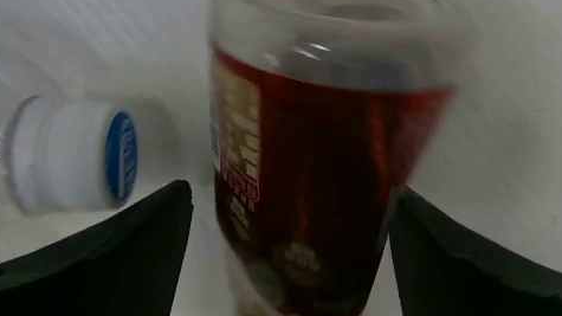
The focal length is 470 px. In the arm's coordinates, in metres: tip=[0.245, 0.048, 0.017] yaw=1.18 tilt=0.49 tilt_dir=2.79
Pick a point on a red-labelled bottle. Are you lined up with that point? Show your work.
Red-labelled bottle: at (337, 59)
Spot straight below the gripper: (286, 192)
Offset right in the image ≈ 0.014 m
Offset up in the image ≈ 0.048 m
Image right, in the arm's axes = (cos(yaw), sin(yaw)) = (cos(1.18), sin(1.18)) = (0.381, 0.925)
Image up, in the arm's axes = (-sin(yaw), cos(yaw)) = (-0.925, 0.381)
Move = offset right * image right + offset up * image up = 0.014 * (0.381, 0.925) + 0.048 * (-0.925, 0.381) = (-0.039, 0.031) m
Target = tip + move = (0.245, 0.048) + (-0.039, 0.031) = (0.206, 0.079) m
Length of the move = sqrt((-0.039)^2 + 0.031^2) = 0.050 m
Lined up (within 0.02 m)? 0.050 >= 0.02, so no
